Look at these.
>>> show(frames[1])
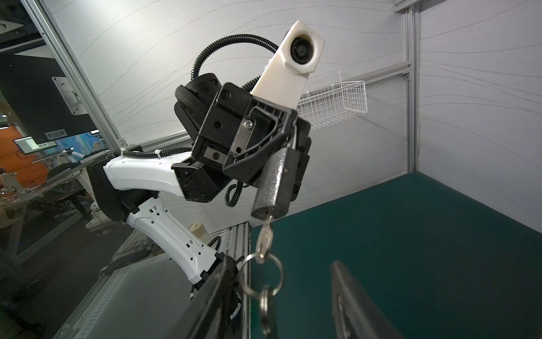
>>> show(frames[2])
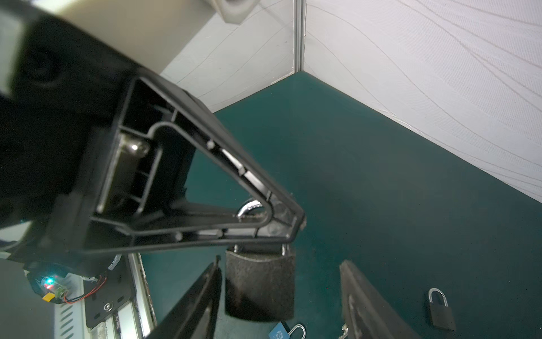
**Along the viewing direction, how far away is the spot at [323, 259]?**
35.8 centimetres

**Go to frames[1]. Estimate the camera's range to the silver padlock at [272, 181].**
8.8 centimetres

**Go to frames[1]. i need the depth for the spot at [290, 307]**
45.4 centimetres

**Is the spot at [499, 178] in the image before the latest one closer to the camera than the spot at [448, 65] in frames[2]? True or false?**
false

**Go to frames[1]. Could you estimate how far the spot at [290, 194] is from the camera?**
8.4 centimetres

